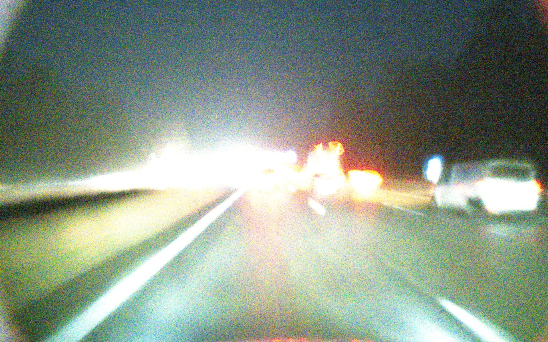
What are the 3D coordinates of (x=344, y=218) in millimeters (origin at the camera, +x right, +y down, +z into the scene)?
(2110, 1546, 14770)

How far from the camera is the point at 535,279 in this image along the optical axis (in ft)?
21.8

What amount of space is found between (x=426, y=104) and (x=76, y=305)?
38.4 metres

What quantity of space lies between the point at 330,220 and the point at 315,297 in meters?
8.62

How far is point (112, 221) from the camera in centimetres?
852

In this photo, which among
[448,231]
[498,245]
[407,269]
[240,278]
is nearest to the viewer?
[240,278]

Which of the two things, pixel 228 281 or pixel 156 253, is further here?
pixel 156 253

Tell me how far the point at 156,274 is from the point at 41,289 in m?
1.69

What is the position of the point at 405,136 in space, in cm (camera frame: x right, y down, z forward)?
(1119, -270, 4076)

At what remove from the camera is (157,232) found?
11.0 metres

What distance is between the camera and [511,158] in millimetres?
13890

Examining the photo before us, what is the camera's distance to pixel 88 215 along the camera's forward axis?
7558 mm

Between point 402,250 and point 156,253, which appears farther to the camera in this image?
point 402,250

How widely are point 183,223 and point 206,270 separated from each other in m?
6.39

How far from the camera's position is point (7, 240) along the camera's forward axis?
516 cm

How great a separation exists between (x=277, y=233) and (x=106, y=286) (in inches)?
209

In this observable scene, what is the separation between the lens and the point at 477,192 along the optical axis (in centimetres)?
1527

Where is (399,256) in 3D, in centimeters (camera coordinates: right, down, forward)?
(217, 151, 829)

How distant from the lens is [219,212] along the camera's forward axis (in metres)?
16.7

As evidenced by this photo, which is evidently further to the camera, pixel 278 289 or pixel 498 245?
pixel 498 245

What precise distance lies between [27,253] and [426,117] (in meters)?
38.2

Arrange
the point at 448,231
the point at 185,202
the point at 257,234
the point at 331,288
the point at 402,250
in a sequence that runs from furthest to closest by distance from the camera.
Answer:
the point at 185,202
the point at 448,231
the point at 257,234
the point at 402,250
the point at 331,288

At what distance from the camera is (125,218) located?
9379 mm
